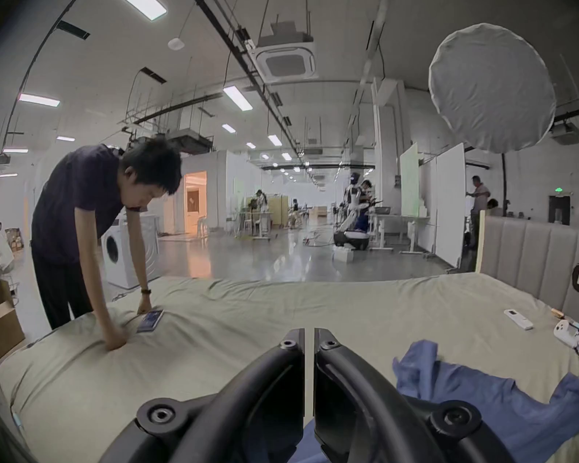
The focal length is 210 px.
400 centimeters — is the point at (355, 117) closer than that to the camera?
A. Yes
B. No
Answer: B.
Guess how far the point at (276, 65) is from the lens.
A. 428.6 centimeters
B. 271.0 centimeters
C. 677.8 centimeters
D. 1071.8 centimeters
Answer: B.
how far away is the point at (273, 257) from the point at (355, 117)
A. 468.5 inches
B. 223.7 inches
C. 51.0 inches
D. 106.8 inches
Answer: B.
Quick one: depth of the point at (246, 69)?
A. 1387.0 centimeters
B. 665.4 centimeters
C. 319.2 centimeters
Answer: C.
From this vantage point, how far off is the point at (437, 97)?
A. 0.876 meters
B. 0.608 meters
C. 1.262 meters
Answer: A.
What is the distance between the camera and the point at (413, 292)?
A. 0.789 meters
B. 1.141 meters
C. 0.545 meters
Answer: A.
